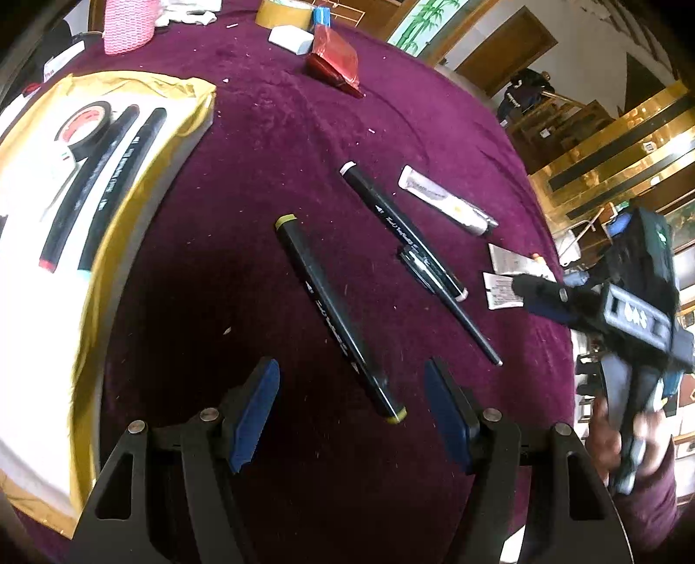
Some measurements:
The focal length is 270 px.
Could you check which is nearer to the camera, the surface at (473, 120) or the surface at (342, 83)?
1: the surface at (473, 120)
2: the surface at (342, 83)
2
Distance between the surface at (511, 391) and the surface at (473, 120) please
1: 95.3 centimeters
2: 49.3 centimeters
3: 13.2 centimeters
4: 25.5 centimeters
2
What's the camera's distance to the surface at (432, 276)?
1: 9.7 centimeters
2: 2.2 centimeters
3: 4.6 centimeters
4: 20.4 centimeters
4
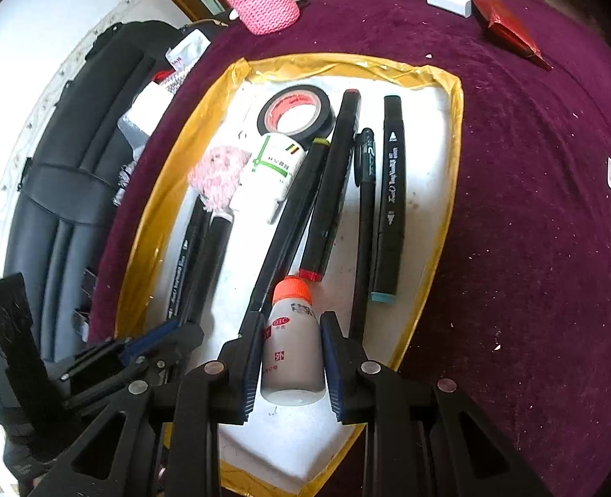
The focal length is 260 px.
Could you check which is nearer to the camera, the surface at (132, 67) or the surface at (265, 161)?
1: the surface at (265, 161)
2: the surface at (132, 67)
1
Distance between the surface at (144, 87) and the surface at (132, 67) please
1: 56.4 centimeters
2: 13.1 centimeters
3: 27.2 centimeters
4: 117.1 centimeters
2
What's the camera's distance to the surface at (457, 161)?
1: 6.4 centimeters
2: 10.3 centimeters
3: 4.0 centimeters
2
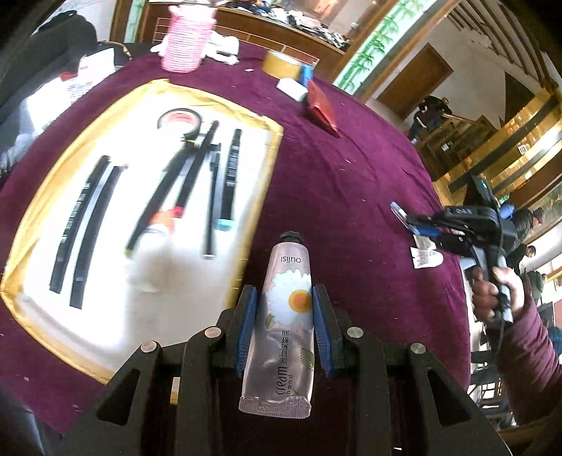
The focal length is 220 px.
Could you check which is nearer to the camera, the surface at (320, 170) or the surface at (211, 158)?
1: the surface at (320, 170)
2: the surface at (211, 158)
2
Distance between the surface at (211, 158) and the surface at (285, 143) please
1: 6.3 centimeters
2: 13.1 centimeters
2
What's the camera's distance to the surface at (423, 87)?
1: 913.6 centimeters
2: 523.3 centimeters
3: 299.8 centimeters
3
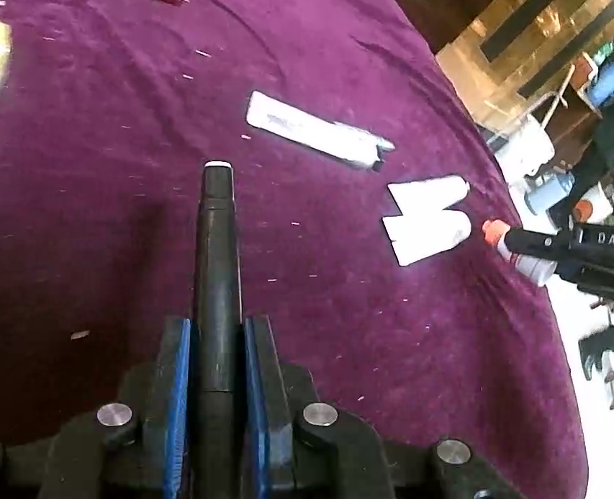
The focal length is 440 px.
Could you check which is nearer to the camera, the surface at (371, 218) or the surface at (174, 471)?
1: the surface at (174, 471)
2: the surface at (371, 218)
1
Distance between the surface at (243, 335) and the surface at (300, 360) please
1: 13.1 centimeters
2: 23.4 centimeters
1
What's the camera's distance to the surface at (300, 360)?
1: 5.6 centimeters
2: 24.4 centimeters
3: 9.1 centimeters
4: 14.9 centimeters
2
